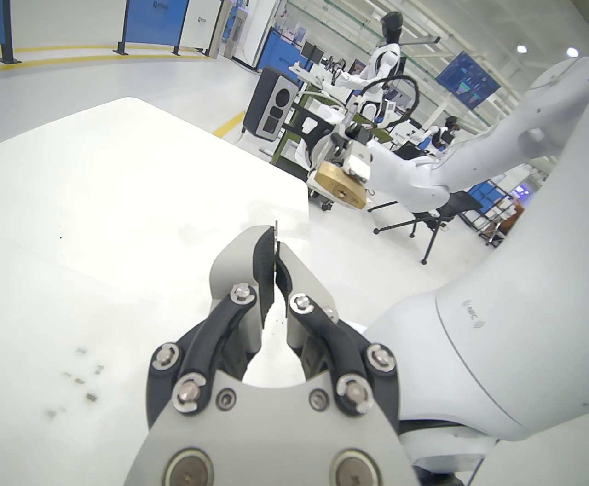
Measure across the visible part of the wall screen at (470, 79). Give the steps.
Actual span ≈ 62.9 cm
Edges: (455, 95), (481, 68)
Span in the image = √((481 - 455)² + (95 - 68)²) = 37 px
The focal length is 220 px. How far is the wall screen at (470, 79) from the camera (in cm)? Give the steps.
Distance = focal length × actual span / span in the image = 220 × 62.9 / 37 = 374.0 cm
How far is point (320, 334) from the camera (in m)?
0.077
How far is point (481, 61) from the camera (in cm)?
364.7
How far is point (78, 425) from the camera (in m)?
0.170
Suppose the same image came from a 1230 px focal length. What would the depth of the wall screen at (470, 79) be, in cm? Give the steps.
Distance = focal length × actual span / span in the image = 1230 × 62.9 / 37 = 2091.0 cm
